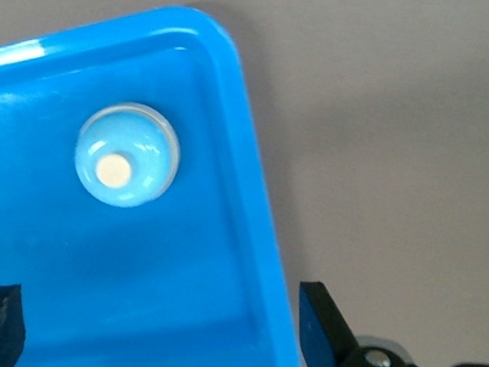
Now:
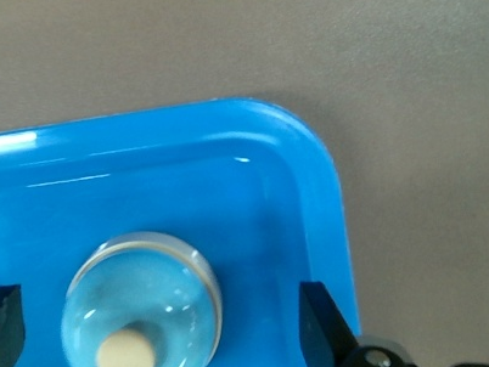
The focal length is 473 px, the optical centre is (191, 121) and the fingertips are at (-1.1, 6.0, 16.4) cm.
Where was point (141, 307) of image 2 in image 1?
[123, 143]
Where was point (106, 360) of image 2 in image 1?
[101, 171]
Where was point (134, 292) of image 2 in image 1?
[117, 135]
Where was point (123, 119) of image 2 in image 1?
[99, 25]
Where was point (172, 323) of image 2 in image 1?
[140, 153]
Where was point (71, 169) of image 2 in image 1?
[70, 64]
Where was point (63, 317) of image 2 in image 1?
[75, 152]
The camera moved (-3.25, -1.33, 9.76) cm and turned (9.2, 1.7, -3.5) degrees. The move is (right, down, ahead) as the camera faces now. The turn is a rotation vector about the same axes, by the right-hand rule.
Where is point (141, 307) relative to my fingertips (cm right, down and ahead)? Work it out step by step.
In image 1: (123, 143)
Lens distortion: small
With the camera's turn undone = (123, 143) rotated by (-9.2, -1.7, 3.5) degrees = (103, 216)
Shift in y = 216 - 307 = -91 px
Pixels from centre = 216 - 121 = 95 px
Depth = (focal length * move down - pixels from centre * move ahead) / shift = (473 * (-1.33) - 95 * 9.76) / (-91) = (-629.09 - 927.2) / (-91) = -1556.29 / (-91) = 17.1 cm
Right of the camera = (x - centre x) * depth / focal length = (141 - 191) * 17.1 / 473 = -1.8 cm
Down from the camera = (y - centre y) * depth / focal length = (307 - 121) * 17.1 / 473 = 6.7 cm
From the fingertips = (right, down, depth) - fingertips = (-1.8, 6.7, 17.1) - (-1.1, 6.0, 16.4) = (-0.7, 0.7, 0.7) cm
Between the fingers? maybe
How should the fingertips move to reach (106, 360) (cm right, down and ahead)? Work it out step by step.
In image 1: (101, 171)
Lens distortion: small
With the camera's turn undone = (101, 171) rotated by (-9.2, -1.7, 3.5) degrees = (78, 244)
Shift in y = 244 - 360 = -116 px
Pixels from centre = 244 - 121 = 123 px
Depth = (focal length * move down - pixels from centre * move ahead) / shift = (473 * (-1.33) - 123 * 9.76) / (-116) = (-629.09 - 1200.48) / (-116) = -1829.57 / (-116) = 15.8 cm
Right of the camera = (x - centre x) * depth / focal length = (106 - 191) * 15.8 / 473 = -2.8 cm
Down from the camera = (y - centre y) * depth / focal length = (360 - 121) * 15.8 / 473 = 8.0 cm
From the fingertips = (right, down, depth) - fingertips = (-2.8, 8.0, 15.8) - (-1.1, 6.0, 16.4) = (-1.7, 2.0, -0.6) cm
Between the fingers? no
